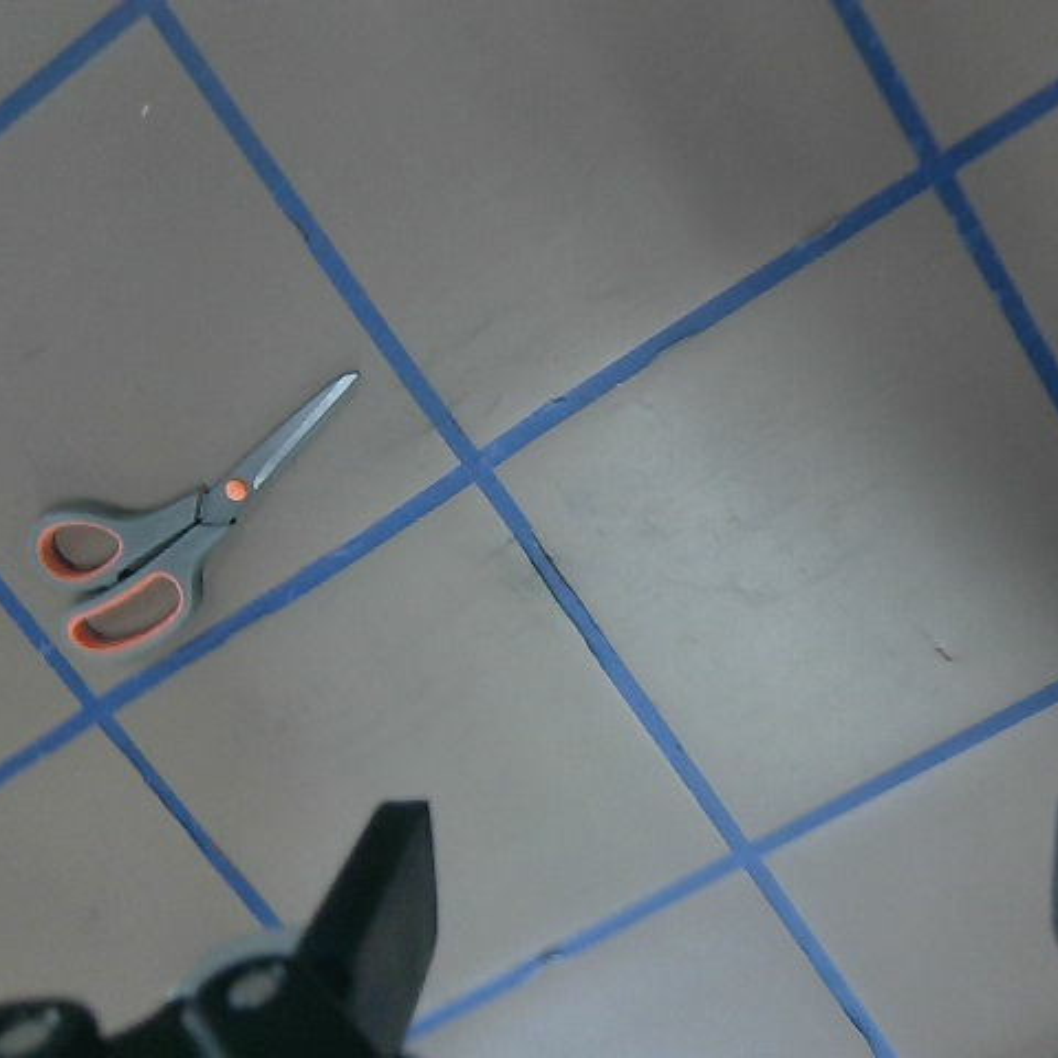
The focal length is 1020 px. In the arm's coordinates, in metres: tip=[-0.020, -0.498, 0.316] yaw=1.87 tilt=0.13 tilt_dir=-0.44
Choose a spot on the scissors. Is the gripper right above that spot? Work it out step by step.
Scissors: at (146, 556)
Going straight down, the gripper lands at: (748, 518)
Gap right in the image: about -0.282 m
Gap up in the image: about -0.019 m
Image right, in the arm's axes = (cos(yaw), sin(yaw)) = (cos(1.87), sin(1.87)) = (-0.295, 0.956)
Image up, in the arm's axes = (-sin(yaw), cos(yaw)) = (-0.956, -0.295)
Move = gap right * image right + gap up * image up = -0.282 * (-0.295, 0.956) + (-0.019) * (-0.956, -0.295) = (0.101, -0.264) m
Target = tip + move = (-0.020, -0.498) + (0.101, -0.264) = (0.081, -0.762) m
Distance to move = sqrt(0.101^2 + (-0.264)^2) = 0.283 m
Lined up (within 0.02 m)? 0.283 >= 0.02, so no
